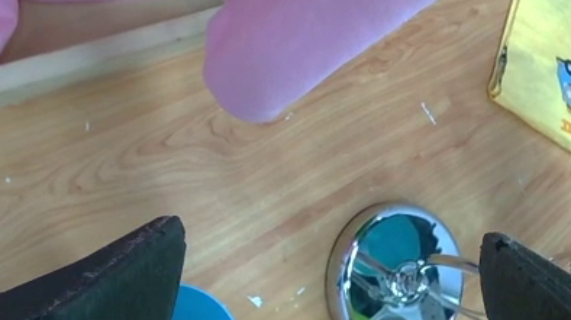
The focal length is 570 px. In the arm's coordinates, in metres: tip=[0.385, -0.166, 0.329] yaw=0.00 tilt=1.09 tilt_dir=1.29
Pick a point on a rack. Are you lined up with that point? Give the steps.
Rack: pixel (368, 290)
Going straight down, the gripper lands at: (132, 238)
Offset right in the image ~ 0.202 m
Offset up in the image ~ -0.038 m
Image right, in the arm's axes = (cos(yaw), sin(yaw)) = (cos(0.00), sin(0.00)) = (1.000, 0.000)
Image up, in the arm's axes = (-sin(yaw), cos(yaw)) = (0.000, 1.000)
Move = offset right * image right + offset up * image up = 0.202 * (1.000, 0.000) + (-0.038) * (0.000, 1.000) = (0.202, -0.038) m
Goal = tip + move = (0.385, -0.166) + (0.202, -0.038) = (0.587, -0.204) m
Length of the move = sqrt(0.202**2 + (-0.038)**2) = 0.206 m
Lined up (within 0.02 m)? 0.206 >= 0.02, so no
